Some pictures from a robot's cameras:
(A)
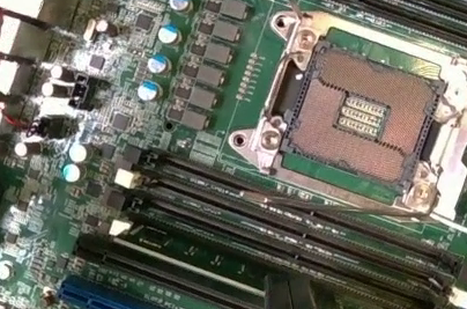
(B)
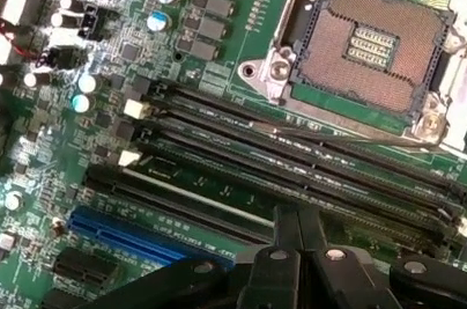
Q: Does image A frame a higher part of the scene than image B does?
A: Yes
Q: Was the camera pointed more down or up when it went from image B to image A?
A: Up
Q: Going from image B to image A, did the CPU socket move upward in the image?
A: No
